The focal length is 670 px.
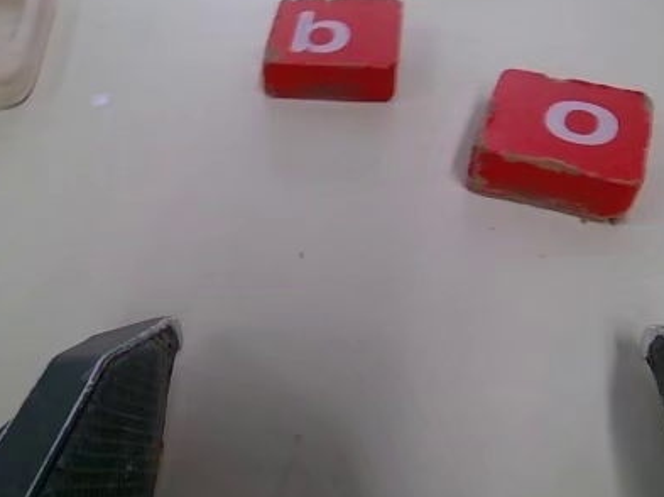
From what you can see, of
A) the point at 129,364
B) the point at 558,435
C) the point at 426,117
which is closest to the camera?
the point at 129,364

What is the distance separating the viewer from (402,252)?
0.410 ft

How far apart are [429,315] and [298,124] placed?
56 millimetres

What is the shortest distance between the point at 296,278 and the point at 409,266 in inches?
0.82

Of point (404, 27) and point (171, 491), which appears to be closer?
point (171, 491)

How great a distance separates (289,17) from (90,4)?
0.06 m

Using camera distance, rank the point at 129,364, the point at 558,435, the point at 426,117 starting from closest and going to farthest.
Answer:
the point at 129,364
the point at 558,435
the point at 426,117

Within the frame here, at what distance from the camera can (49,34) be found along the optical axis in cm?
17.1

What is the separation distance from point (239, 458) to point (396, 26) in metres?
0.10

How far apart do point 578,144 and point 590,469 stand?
5.8cm

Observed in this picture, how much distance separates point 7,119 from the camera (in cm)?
15.5

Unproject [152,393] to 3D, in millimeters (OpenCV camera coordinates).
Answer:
(-23, 19, 84)

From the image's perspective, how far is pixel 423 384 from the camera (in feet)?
0.35

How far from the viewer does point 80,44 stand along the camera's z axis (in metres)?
0.17

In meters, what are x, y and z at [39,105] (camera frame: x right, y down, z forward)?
(-0.069, -0.034, 0.157)

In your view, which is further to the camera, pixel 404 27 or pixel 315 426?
pixel 404 27

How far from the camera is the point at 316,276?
4.77 inches

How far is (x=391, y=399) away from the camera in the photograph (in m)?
0.11

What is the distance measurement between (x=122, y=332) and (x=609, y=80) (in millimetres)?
124

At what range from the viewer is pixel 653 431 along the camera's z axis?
0.10 metres

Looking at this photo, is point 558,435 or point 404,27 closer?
point 558,435

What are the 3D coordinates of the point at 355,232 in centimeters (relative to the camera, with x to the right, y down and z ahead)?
(0.4, -0.3, 12.8)

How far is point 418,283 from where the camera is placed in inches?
4.74
